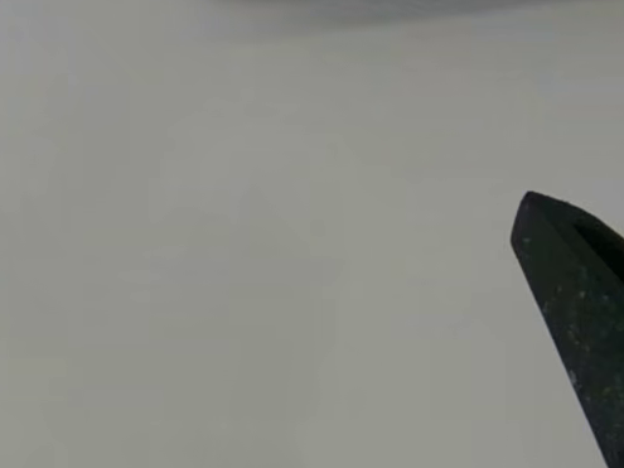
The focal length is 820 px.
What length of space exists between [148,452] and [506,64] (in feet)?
0.837

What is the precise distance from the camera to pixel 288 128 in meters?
0.384

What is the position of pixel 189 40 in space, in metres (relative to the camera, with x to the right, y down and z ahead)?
(-0.070, -0.111, 0.464)

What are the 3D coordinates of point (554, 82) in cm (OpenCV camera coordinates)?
(10.5, -6.7, 38.8)

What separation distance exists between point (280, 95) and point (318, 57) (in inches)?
1.52

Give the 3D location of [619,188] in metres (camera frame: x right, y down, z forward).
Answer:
(0.111, -0.017, 0.327)

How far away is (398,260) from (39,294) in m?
0.139

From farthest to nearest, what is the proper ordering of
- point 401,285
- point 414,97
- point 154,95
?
point 154,95, point 414,97, point 401,285

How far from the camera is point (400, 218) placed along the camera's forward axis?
32.7 cm

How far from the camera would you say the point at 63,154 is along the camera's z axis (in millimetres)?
389

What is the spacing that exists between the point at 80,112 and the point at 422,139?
0.584 ft

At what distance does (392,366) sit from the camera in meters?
0.271

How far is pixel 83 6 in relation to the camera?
52.3 centimetres

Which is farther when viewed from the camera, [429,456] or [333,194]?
[333,194]

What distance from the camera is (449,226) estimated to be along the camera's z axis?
0.320m

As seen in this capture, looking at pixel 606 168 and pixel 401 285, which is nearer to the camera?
pixel 401 285

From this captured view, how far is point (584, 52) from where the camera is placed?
404mm

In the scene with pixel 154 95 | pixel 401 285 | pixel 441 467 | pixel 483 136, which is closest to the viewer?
pixel 441 467

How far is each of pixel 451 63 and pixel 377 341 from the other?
7.15 inches

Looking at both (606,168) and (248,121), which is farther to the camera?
(248,121)

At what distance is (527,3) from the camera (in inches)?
17.66

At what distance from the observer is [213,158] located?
37.1cm

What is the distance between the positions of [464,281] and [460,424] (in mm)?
60
